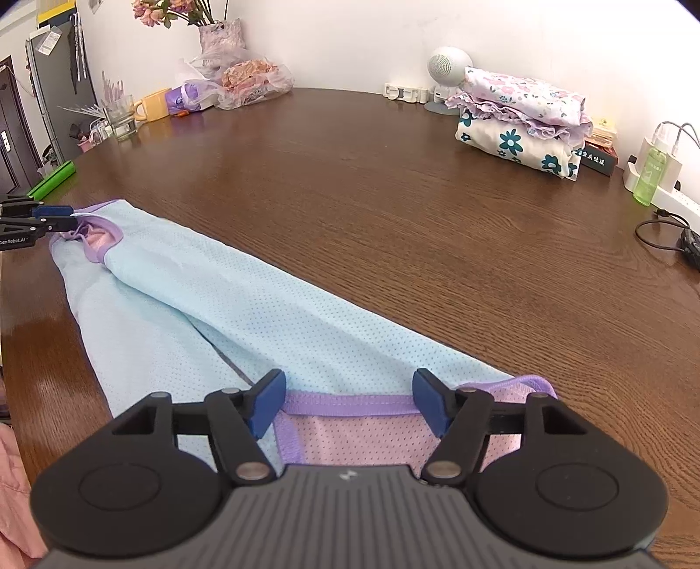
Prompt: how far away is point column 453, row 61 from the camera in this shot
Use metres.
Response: The camera is 0.434 m from point column 453, row 61.

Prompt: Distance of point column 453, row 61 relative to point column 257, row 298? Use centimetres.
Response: About 52.0 cm.

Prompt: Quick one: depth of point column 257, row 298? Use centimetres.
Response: That's 20.9 cm.

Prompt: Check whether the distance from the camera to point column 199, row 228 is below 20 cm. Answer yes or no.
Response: No

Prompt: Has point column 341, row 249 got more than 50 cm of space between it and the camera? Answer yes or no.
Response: No

